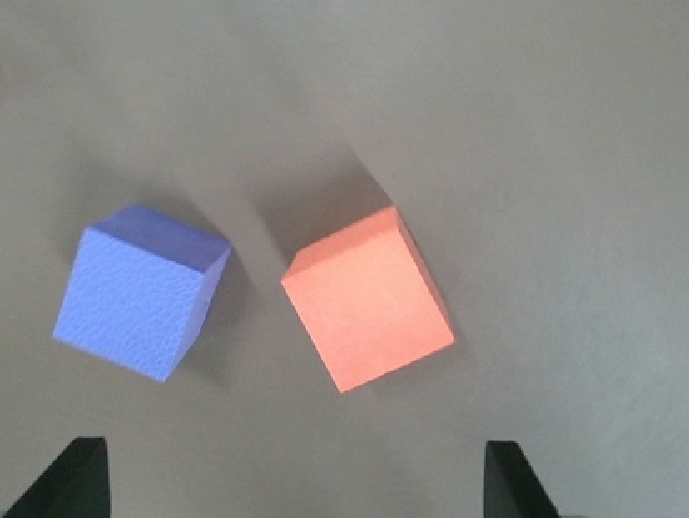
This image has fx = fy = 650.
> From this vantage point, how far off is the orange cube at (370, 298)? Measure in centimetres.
29.8
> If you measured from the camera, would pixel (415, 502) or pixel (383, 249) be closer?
pixel (383, 249)
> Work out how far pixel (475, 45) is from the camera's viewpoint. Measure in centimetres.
32.3
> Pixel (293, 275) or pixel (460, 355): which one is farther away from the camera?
pixel (460, 355)
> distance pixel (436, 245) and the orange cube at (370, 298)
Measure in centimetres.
7.0
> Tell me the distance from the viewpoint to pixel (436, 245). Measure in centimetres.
35.1
